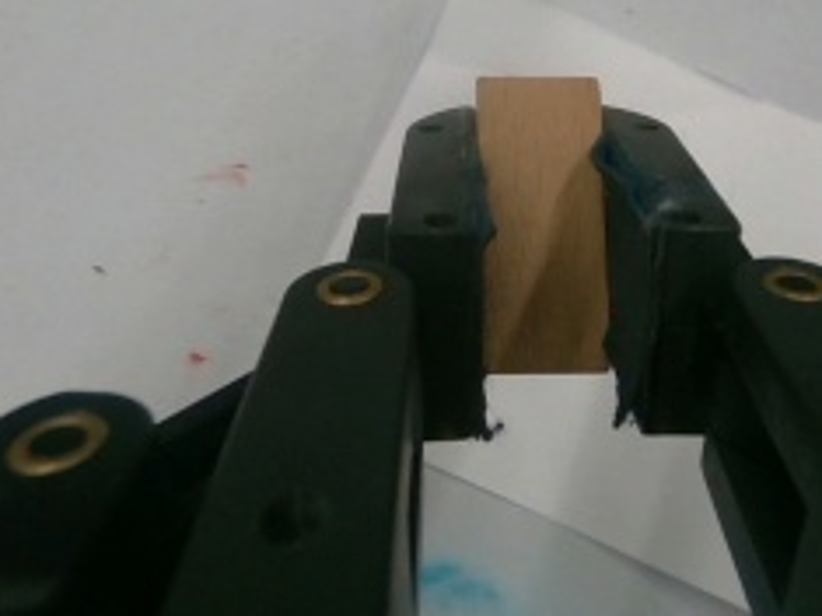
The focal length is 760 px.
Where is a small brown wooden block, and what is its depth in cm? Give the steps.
Pixel: (543, 218)
Endpoints: (539, 77), (546, 371)
Size in the image = √((546 − 539)² + (371 − 77)²) = 294 px
Real size ≈ 3.7 cm
Depth = focal length × real size / size in the image = 760 × 3.7 / 294 = 9.6 cm
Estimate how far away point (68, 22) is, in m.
0.19
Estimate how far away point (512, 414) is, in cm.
15.8
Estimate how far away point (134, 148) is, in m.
0.18
